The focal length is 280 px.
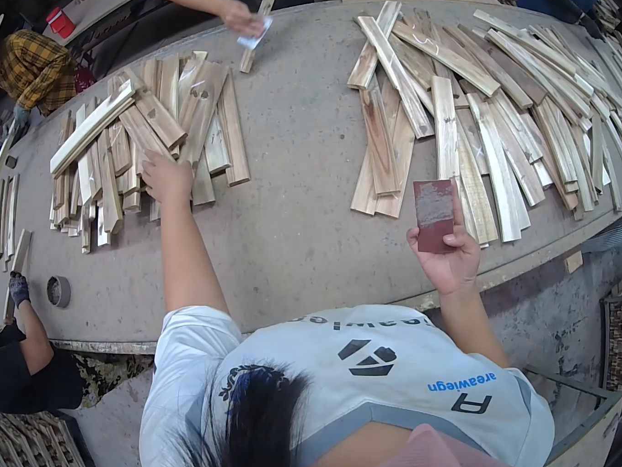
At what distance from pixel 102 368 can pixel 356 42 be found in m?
1.41

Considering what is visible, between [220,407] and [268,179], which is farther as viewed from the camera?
[268,179]

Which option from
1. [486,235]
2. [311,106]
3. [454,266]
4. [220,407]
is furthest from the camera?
[311,106]

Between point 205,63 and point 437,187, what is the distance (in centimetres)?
65.7

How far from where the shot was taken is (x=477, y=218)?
0.53 meters

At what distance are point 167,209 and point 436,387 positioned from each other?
1.438ft

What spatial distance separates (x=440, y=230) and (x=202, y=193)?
48.0 centimetres

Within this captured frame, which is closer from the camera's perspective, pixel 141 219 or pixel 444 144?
pixel 444 144

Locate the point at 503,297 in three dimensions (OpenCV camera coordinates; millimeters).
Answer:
(1099, 380, 1308)

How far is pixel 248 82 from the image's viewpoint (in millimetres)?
673

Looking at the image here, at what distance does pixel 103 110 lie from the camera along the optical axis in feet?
1.64

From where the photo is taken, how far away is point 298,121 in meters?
0.64

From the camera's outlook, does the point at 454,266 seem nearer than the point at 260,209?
Yes

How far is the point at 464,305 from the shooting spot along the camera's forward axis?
14.11 inches

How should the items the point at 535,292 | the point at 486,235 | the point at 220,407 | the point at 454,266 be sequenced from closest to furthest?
the point at 220,407, the point at 454,266, the point at 486,235, the point at 535,292

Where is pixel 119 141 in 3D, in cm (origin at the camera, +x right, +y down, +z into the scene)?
(-46.0, -21.4, 53.3)

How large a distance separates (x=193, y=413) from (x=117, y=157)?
58.6cm

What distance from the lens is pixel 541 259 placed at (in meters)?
0.54

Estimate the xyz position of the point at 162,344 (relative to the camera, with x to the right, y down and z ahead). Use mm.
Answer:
(-182, 141, 294)

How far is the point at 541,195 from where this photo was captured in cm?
51.6

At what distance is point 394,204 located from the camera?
0.56m

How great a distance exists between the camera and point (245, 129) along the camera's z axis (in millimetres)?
641

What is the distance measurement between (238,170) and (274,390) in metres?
0.49
